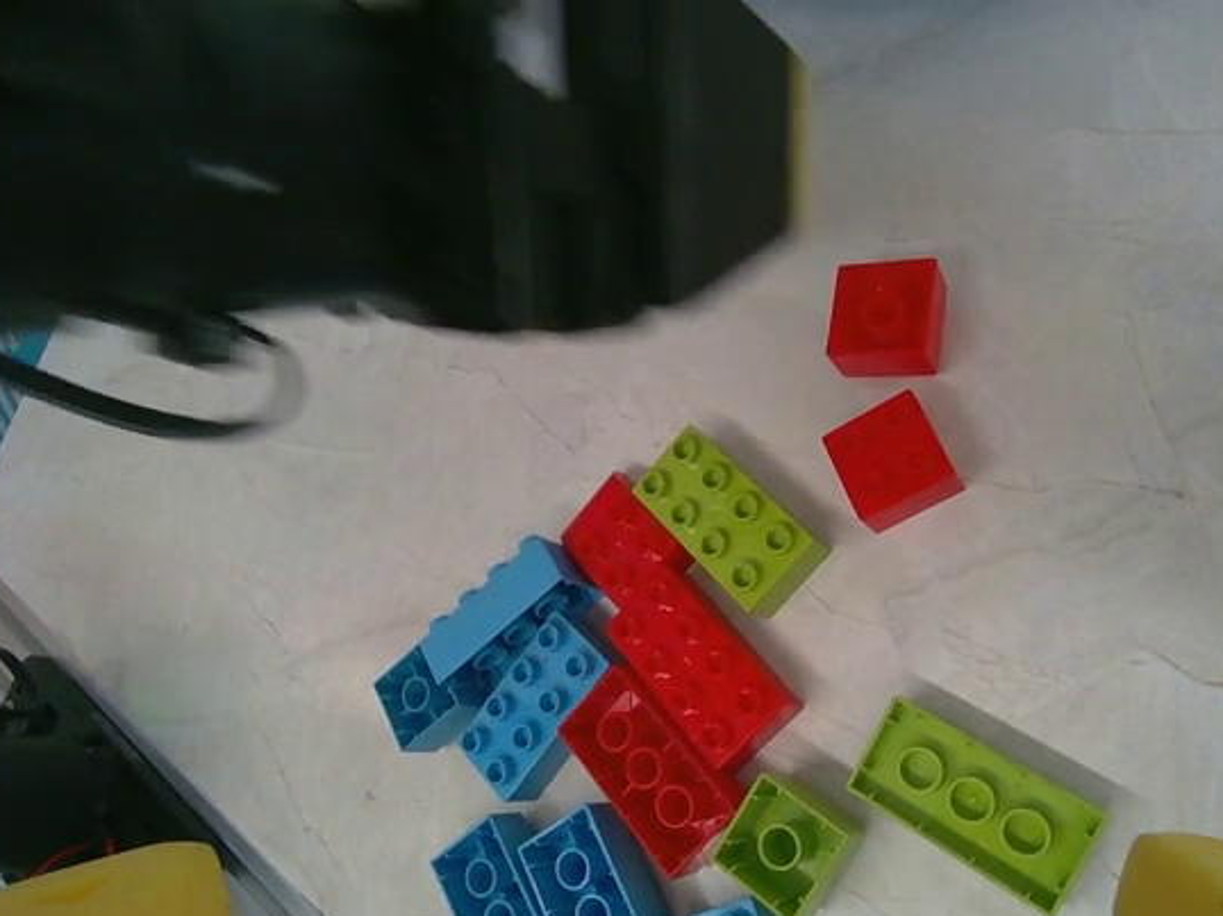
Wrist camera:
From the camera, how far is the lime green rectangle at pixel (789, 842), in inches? Somewhere near 10.6 in.
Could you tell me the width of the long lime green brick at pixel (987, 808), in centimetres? Looks like 3.0 cm.
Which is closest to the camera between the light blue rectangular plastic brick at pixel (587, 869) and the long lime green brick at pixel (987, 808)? That would be the long lime green brick.
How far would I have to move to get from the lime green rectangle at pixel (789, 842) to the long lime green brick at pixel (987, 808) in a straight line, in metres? They're about 0.059 m apart.
